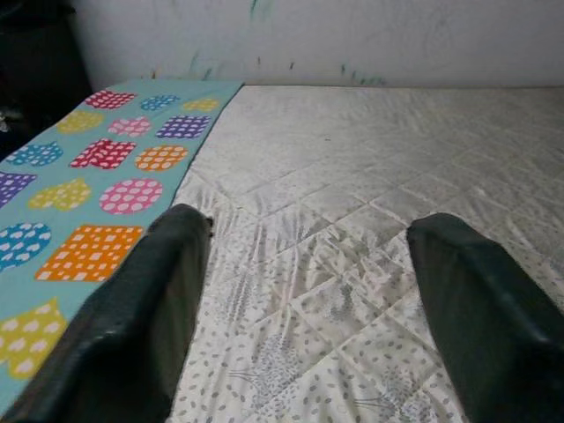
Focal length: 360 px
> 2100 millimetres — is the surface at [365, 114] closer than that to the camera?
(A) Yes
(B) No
A
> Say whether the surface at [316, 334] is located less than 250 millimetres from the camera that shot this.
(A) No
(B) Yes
A
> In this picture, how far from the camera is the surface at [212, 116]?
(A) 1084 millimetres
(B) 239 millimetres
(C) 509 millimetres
A
